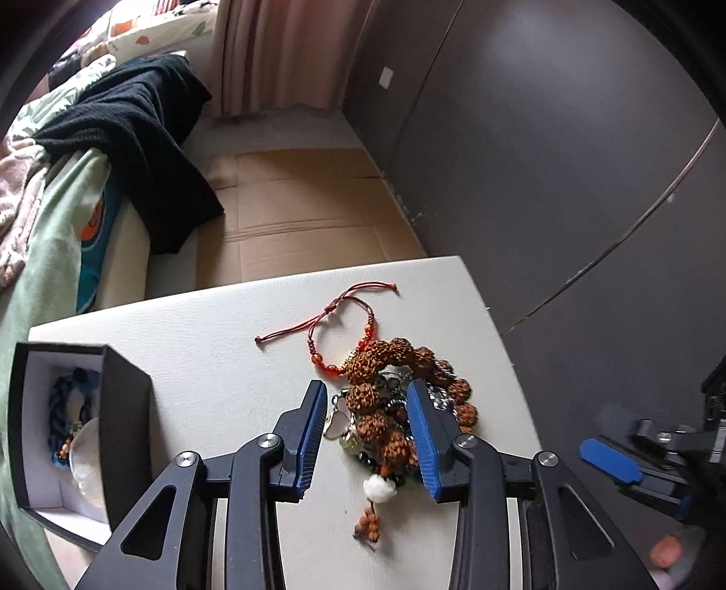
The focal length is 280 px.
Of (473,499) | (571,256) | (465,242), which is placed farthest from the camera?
(465,242)

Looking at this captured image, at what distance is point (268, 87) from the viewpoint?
935mm

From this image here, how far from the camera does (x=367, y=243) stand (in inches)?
32.75

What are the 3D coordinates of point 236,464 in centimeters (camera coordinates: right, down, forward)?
(-3.5, 4.0, 6.2)

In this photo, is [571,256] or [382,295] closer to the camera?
[382,295]

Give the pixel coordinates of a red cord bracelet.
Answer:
[335, 327]

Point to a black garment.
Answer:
(136, 136)

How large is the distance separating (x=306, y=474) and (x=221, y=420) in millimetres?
111

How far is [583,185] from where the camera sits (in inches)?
13.87

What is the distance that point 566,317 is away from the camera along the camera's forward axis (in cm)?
45.4

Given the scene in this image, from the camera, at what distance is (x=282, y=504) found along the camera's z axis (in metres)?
0.135

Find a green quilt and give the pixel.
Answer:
(54, 254)

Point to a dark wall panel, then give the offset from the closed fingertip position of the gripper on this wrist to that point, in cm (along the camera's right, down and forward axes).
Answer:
(545, 181), offset (36.1, -30.4, 29.8)

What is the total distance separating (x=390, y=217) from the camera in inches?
35.87

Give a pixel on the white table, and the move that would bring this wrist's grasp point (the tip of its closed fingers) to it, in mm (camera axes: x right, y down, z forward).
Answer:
[203, 363], offset (-107, -3, 31)

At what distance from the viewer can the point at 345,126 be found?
46.07 inches

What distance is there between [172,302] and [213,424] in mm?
95

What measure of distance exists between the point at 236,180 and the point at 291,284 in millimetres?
881

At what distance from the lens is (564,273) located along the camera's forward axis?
440mm

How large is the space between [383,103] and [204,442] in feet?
3.942

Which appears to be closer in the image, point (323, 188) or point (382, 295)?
point (382, 295)

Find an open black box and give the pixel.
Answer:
[127, 409]

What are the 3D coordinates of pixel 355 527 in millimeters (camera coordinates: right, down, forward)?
(-6, 131, 137)
